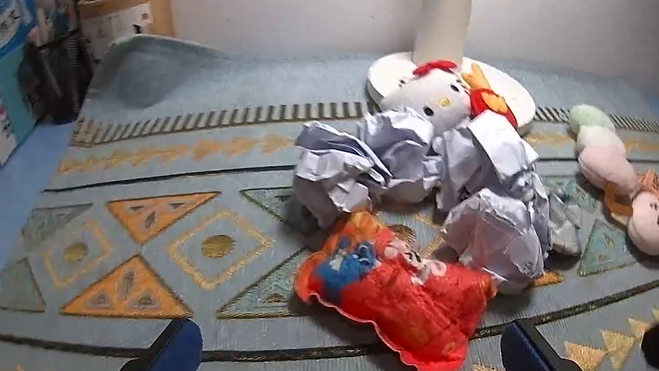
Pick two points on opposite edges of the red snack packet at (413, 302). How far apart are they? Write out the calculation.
Actual span ≈ 8.0 cm
Edges: (316, 251), (473, 334)
Apparent span = sqrt((473 - 316)^2 + (334 - 251)^2) = 178 px
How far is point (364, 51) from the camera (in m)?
0.36
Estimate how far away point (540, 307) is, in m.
0.16
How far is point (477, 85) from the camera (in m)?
0.22
